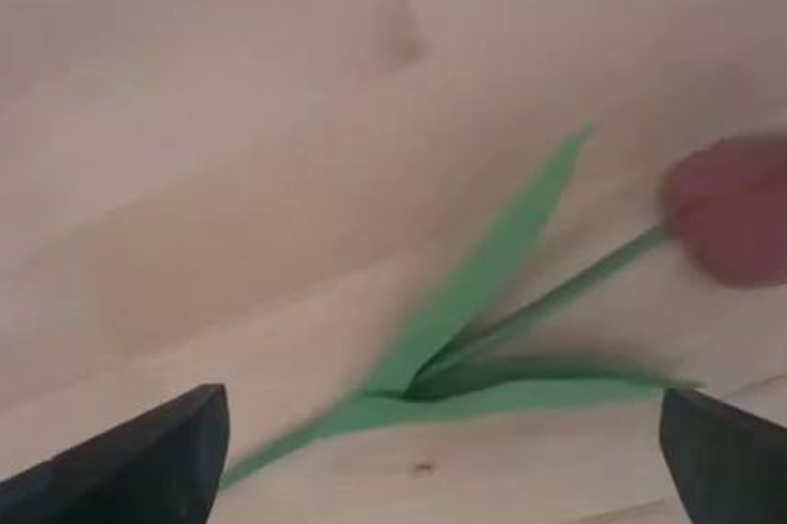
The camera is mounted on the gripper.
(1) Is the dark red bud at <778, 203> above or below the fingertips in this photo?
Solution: above
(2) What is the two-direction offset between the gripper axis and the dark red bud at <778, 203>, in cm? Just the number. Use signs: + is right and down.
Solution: 7.7, -3.0
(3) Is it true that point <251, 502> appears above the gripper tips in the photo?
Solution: no
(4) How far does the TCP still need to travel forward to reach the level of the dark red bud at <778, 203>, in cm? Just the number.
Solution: 3.9
